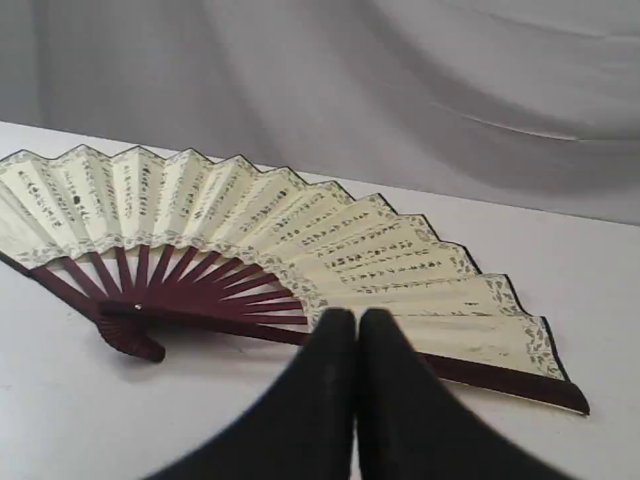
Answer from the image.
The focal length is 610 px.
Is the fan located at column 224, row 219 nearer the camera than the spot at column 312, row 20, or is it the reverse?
The fan located at column 224, row 219.
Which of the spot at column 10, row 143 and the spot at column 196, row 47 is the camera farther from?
The spot at column 196, row 47.
